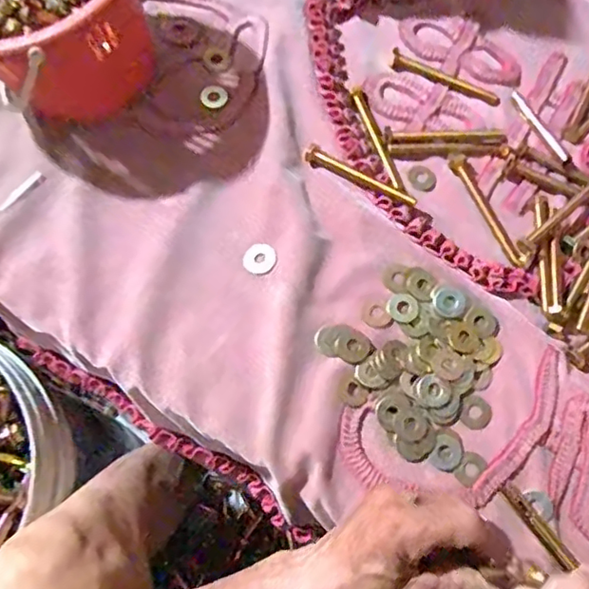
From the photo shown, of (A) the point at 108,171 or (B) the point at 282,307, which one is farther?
(A) the point at 108,171

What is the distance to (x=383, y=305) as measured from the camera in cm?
45.8

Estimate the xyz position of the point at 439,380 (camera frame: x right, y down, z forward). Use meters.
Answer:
(0.112, 0.065, 0.430)

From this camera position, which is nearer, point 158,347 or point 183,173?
point 158,347

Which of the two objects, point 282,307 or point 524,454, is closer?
point 524,454

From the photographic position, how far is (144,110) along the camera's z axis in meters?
0.531

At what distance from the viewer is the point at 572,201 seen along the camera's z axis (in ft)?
1.524

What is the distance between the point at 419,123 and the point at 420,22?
12.4cm

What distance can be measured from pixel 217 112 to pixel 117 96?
0.081 m

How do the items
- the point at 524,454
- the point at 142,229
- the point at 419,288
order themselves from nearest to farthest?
the point at 524,454, the point at 419,288, the point at 142,229

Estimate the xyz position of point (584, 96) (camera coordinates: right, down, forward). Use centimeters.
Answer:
(27.3, -18.7, 51.4)

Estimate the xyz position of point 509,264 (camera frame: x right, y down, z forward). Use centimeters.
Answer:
(17.8, -2.5, 45.7)

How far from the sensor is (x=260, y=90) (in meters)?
0.541

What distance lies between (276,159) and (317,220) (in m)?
0.069

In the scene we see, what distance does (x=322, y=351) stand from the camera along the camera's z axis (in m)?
0.449

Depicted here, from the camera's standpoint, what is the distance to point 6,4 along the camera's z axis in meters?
0.523

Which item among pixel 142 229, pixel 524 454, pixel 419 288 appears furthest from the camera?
pixel 142 229

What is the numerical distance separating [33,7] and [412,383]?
0.448 meters

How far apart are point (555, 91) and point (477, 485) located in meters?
0.366

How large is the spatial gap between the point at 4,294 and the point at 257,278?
20.1cm

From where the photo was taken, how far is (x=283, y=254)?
1.582 feet

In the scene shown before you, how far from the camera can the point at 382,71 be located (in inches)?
21.34

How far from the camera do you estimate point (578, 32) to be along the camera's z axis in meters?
0.542
